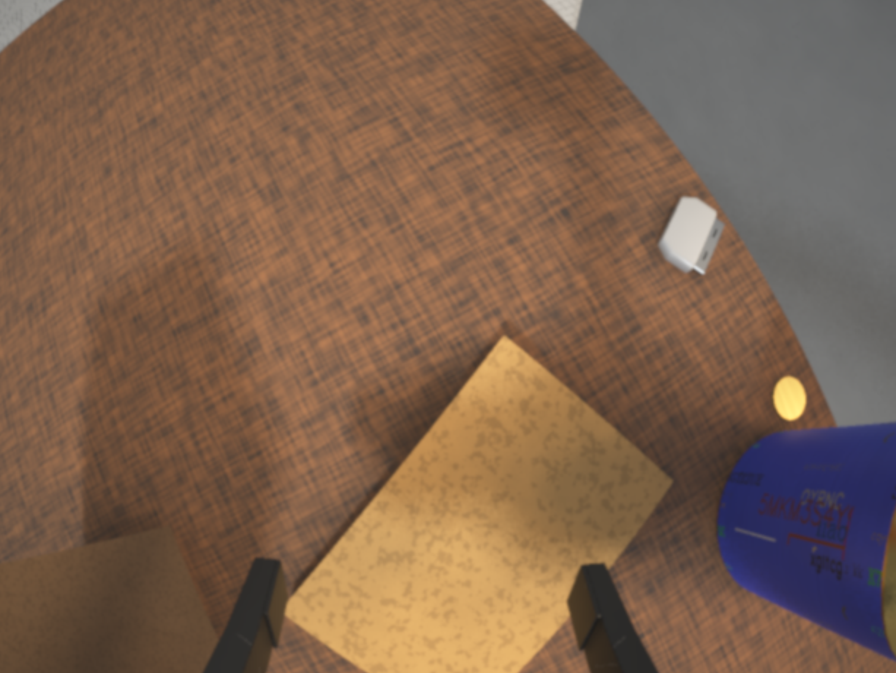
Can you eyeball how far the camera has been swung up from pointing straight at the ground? Approximately 12°
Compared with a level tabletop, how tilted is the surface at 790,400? Approximately 0°
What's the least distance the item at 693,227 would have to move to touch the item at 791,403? Approximately 6 centimetres
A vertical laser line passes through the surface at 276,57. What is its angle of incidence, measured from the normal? Approximately 0°
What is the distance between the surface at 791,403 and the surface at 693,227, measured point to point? Approximately 9 centimetres
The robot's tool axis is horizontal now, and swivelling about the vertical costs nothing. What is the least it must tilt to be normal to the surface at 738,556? Approximately 0°
